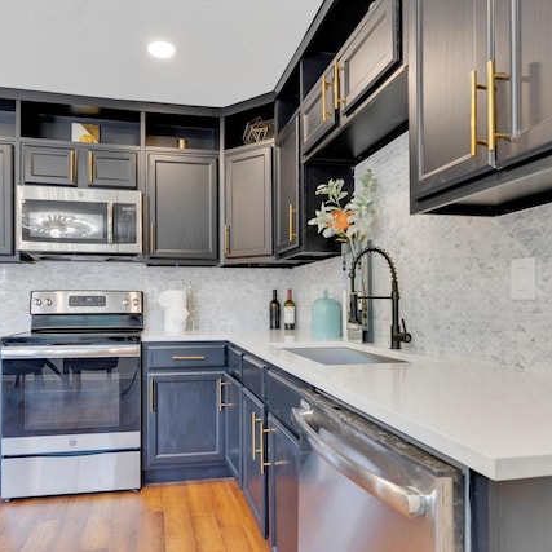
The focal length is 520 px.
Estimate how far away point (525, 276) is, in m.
1.408
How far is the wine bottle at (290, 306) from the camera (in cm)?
334.8
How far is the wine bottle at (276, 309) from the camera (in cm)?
354.8
